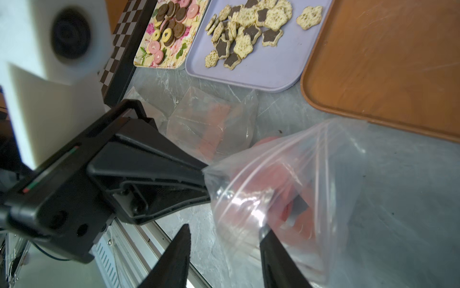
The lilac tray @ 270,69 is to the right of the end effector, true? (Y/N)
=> Y
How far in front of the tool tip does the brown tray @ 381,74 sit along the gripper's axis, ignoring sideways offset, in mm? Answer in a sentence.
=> The forward offset of the brown tray @ 381,74 from the gripper's fingertips along the gripper's axis is 109 millimeters.
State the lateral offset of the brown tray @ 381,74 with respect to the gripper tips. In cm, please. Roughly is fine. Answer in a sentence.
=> To line the gripper up with the brown tray @ 381,74, it needs to move 15 centimeters to the right.
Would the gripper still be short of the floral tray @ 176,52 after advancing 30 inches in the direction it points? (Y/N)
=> N
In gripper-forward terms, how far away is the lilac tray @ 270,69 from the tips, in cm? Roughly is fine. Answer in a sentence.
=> The remaining forward travel before the fingers are even with the lilac tray @ 270,69 is 18 centimeters.
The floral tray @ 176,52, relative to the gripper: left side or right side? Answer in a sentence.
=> To center on the floral tray @ 176,52, the arm must translate left.
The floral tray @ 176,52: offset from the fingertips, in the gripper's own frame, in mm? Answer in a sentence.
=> You'd move 111 millimeters to the left, 91 millimeters up and 337 millimeters forward.
